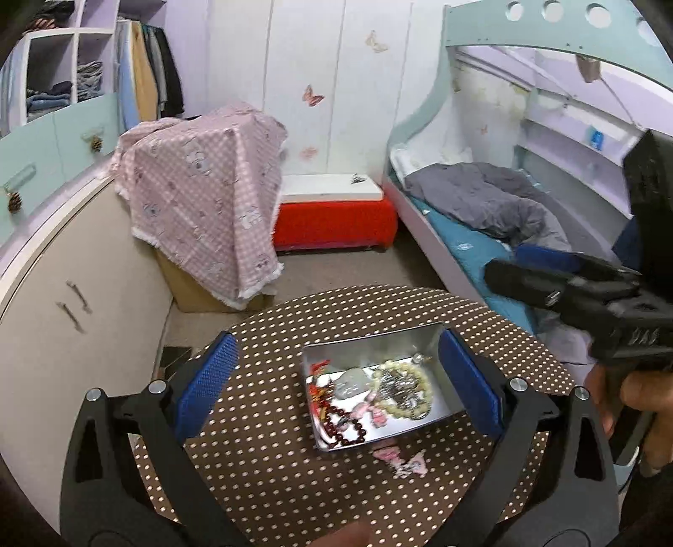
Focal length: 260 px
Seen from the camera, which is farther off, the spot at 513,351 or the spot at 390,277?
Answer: The spot at 390,277
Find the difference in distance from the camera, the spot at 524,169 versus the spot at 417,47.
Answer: ~518 mm
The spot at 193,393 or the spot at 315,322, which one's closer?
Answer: The spot at 193,393
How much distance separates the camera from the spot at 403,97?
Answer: ~1311 mm
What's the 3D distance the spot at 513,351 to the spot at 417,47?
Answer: ~1630 mm
